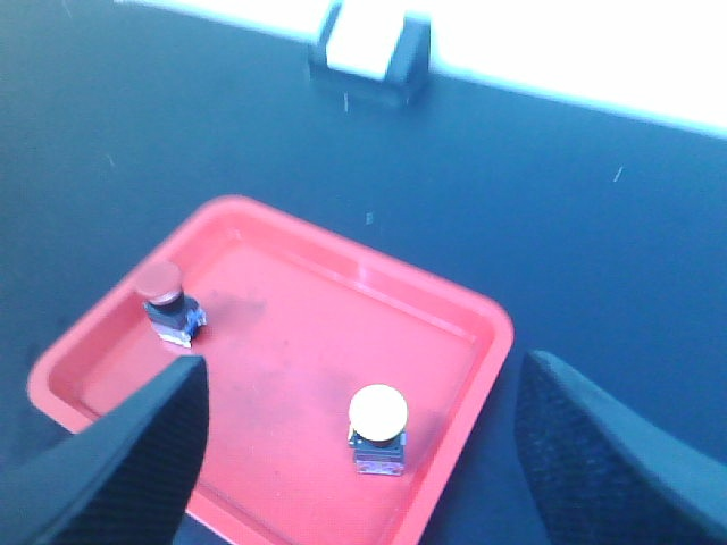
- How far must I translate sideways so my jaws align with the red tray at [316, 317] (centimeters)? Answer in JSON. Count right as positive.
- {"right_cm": -3.9}
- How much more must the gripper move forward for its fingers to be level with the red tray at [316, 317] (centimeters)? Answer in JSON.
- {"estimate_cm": 36.1}
